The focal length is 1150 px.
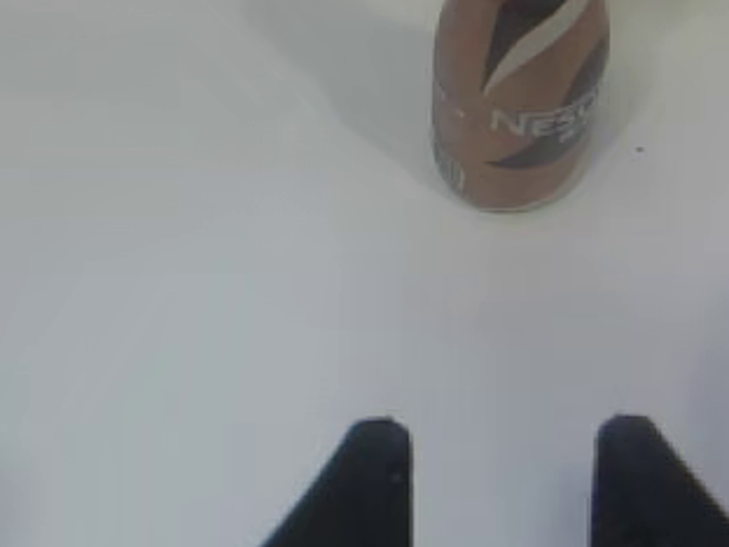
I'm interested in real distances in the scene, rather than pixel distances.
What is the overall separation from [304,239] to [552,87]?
114 mm

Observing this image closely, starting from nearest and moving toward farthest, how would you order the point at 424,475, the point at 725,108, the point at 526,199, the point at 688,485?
the point at 688,485 → the point at 424,475 → the point at 526,199 → the point at 725,108

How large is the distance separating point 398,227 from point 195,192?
7.6 cm

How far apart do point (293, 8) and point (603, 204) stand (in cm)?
15.3

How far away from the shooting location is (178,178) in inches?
17.08

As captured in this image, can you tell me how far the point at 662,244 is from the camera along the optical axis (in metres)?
0.414

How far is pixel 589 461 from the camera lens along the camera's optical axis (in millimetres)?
377

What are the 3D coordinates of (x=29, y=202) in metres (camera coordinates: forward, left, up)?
(0.431, 0.120, 0.026)

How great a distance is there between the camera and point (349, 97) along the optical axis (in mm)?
449

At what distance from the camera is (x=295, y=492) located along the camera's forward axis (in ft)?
1.239

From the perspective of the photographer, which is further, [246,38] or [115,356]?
[246,38]

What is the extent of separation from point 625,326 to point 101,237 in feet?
0.620

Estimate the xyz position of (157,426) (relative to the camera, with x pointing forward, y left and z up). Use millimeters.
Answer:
(390, 67, -50)

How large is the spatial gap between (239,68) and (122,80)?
0.146 ft

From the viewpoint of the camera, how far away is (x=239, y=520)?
0.374 meters

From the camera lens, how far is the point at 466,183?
0.409 meters

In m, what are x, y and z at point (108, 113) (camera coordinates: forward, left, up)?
(0.449, 0.097, 0.061)

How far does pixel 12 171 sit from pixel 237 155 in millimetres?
81

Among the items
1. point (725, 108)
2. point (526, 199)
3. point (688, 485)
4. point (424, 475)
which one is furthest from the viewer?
point (725, 108)

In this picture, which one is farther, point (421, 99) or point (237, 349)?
point (421, 99)

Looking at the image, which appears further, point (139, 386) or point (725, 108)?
point (725, 108)

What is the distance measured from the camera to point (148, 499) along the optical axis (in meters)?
0.378

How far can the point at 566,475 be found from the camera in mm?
376
